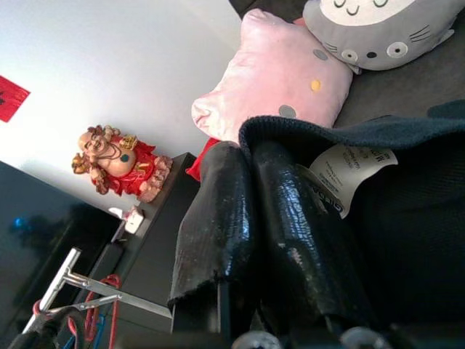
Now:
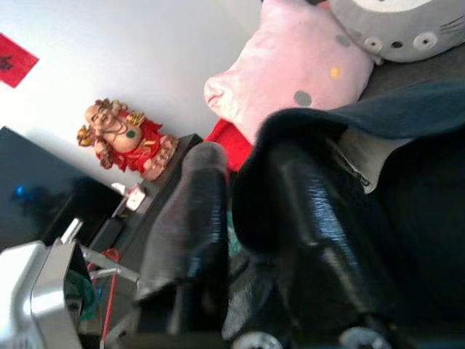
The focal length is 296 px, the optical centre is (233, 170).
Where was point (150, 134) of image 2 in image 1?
[143, 156]
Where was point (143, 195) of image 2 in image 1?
[141, 217]
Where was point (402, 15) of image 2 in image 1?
[372, 28]
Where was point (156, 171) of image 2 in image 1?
[152, 193]
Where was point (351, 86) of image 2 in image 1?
[332, 97]
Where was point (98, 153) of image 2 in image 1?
[93, 179]
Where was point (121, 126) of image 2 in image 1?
[115, 151]
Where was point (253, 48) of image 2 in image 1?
[236, 67]
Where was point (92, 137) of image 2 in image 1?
[87, 163]
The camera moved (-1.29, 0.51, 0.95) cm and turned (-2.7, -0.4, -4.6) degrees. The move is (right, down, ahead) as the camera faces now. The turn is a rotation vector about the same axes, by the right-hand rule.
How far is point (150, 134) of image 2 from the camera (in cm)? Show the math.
Same point in image 1: (143, 156)
Lens distortion: small
Corrected for the turn = (143, 156) rotated by (2.7, 0.4, 4.6) degrees = (147, 135)
Disparity in x = 147 - 150 = -3 px, too small to triangulate
Estimated depth ≈ 151.1 cm
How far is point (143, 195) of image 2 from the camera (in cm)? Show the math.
Same point in image 1: (141, 217)
Lens distortion: small
Corrected for the turn = (141, 217) rotated by (2.7, 0.4, 4.6) degrees = (141, 195)
Disparity in x = 141 - 143 = -2 px, too small to triangulate
Estimated depth ≈ 145.2 cm
